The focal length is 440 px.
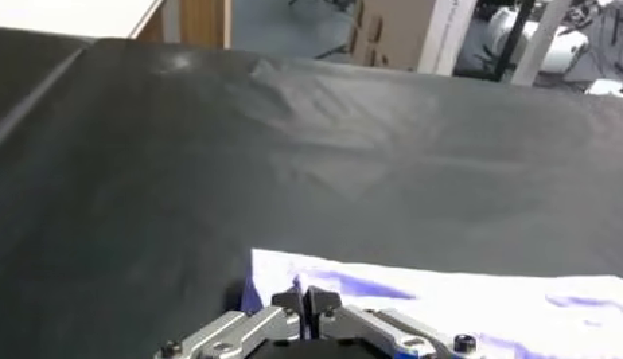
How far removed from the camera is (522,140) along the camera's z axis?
52.2 cm

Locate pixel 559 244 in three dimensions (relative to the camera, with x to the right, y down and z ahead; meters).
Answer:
(0.214, 0.056, 0.392)

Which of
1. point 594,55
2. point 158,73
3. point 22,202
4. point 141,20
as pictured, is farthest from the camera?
point 594,55

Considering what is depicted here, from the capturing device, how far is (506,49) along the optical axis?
2.396m

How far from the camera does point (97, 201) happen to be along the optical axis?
347 millimetres

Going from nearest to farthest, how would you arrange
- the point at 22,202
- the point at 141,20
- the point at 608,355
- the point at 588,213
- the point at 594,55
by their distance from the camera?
the point at 608,355 < the point at 22,202 < the point at 588,213 < the point at 141,20 < the point at 594,55

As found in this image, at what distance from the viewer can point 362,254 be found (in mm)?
345

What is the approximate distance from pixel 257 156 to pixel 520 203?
0.831 ft

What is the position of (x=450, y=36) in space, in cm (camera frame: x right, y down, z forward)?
(37.5, -38.6, 123.4)

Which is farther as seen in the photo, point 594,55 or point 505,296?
point 594,55

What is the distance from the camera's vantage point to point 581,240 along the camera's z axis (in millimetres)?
400

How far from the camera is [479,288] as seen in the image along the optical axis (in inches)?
12.69

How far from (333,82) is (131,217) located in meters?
0.320

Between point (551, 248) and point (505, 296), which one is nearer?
point (505, 296)

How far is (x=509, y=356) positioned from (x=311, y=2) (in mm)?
3414

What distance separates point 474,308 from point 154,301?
0.214 metres

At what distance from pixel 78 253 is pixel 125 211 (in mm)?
51

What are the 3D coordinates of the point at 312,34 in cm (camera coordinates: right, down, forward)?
(0.4, -93.2, 287.8)

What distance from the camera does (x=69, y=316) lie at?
0.264 meters

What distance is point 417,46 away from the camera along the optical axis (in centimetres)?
128.3

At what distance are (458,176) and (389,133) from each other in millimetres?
88

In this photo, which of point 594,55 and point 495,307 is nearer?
point 495,307

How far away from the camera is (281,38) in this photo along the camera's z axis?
275.3 cm
